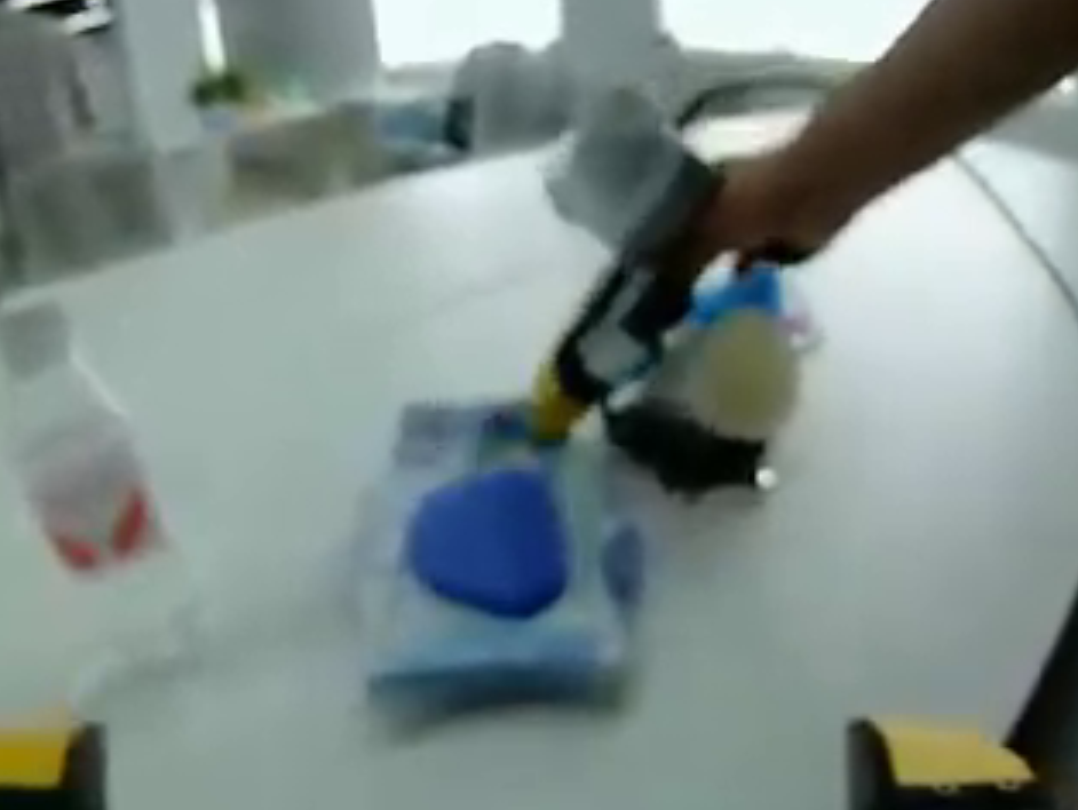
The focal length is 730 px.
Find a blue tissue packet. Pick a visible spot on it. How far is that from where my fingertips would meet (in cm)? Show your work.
Where the fingertips would meet: at (451, 712), depth: about 12.4 cm
Blue tissue packet: at (461, 506), depth: about 37.6 cm
Ahead = object depth - fingertip depth = 37.6 - 12.4 = 25.2 cm
Right of the fingertips: about 0.0 cm
Down from the fingertips: about -1.2 cm
Total distance = sqrt(ahead^2 + right^2 + down^2) = sqrt(25.2^2 + 0.0^2 + (-1.2)^2) = 25.2 cm
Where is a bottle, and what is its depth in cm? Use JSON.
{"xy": [73, 447], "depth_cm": 25.7}
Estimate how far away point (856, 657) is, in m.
0.269
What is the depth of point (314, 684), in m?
0.296
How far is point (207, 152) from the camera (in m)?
2.996
